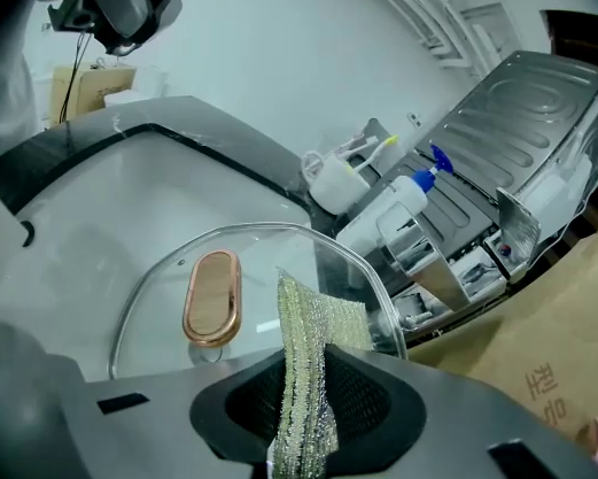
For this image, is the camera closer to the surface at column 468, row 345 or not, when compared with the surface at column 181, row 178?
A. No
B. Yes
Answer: B
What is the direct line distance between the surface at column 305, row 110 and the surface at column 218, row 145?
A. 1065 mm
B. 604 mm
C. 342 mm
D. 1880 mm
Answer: D
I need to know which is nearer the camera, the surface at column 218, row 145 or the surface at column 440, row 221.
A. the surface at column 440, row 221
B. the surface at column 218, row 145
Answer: B
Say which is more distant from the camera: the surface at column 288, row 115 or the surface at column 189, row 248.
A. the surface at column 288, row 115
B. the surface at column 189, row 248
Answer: A
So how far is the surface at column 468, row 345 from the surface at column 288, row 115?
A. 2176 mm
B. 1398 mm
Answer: A
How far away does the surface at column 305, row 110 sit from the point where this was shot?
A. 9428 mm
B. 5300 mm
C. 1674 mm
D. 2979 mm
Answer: C
